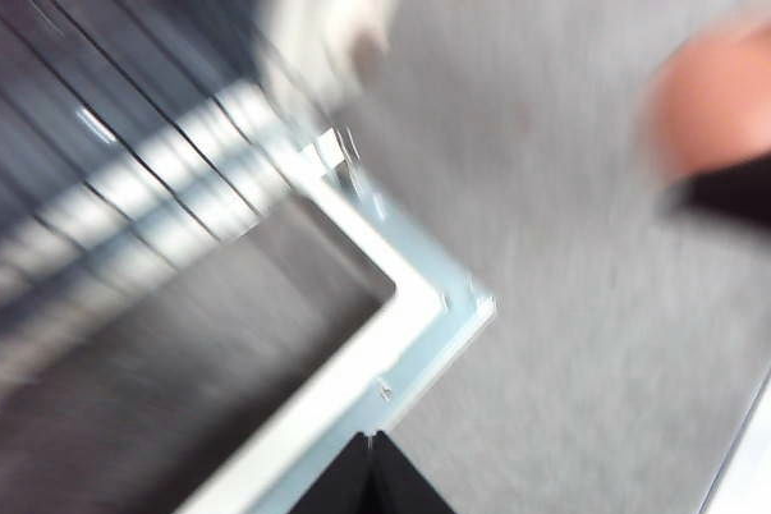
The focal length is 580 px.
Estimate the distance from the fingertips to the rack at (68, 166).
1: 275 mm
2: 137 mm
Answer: 1
